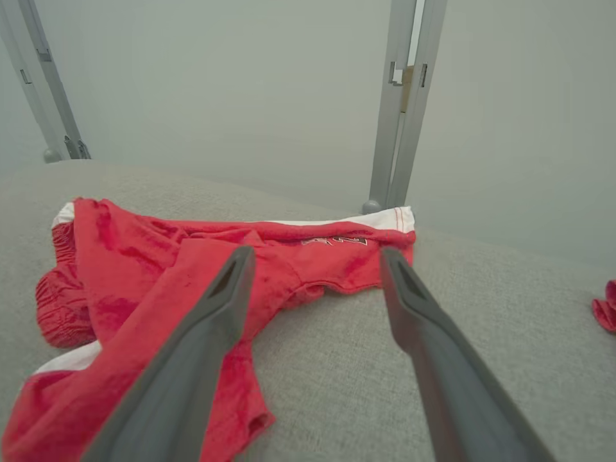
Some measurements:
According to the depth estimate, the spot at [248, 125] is 71.6cm from the camera.
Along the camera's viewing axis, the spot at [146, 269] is 21.4cm out.
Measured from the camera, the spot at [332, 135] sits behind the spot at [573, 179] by 13.9cm.
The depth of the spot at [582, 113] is 45.9cm.
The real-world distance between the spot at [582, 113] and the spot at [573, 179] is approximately 10.3cm.
